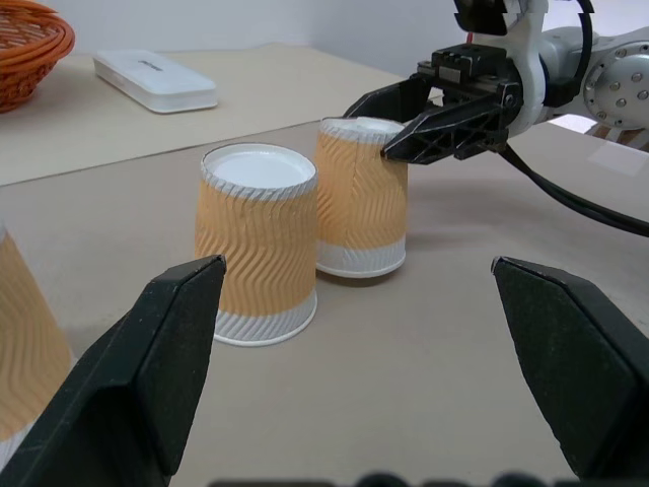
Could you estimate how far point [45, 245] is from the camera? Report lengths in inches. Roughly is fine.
10 inches.

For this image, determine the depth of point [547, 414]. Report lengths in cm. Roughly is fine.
8 centimeters.

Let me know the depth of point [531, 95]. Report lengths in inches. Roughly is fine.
10 inches.

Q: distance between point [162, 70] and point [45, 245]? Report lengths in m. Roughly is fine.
0.35 meters.

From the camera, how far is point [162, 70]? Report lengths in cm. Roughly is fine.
52 centimeters.

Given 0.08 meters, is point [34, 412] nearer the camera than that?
No.

